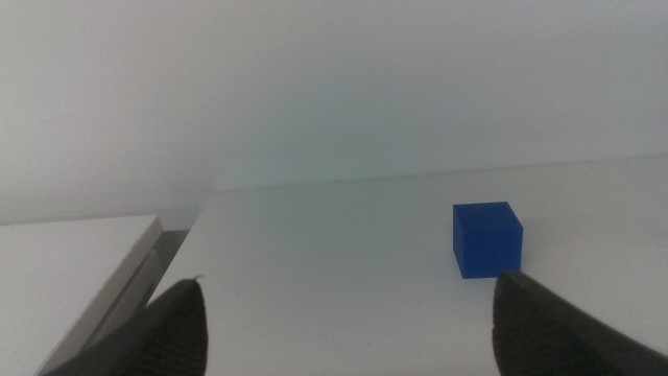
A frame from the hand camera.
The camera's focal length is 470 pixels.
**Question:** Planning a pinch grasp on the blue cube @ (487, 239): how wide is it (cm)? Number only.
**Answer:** 5.7

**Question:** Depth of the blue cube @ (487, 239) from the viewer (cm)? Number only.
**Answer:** 39.9

